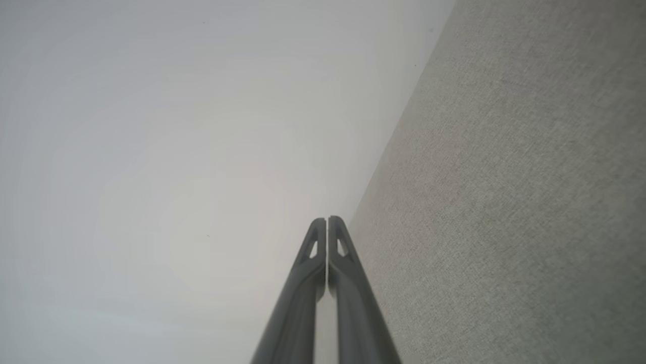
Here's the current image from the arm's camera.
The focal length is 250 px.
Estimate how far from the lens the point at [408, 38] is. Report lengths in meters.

0.515m

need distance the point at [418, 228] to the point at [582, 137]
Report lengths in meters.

0.157m

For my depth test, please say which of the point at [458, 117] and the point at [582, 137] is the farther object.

The point at [458, 117]

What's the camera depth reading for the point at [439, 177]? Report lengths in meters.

0.246m

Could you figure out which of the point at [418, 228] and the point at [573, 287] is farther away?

The point at [418, 228]

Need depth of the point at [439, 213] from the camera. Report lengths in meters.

0.234m

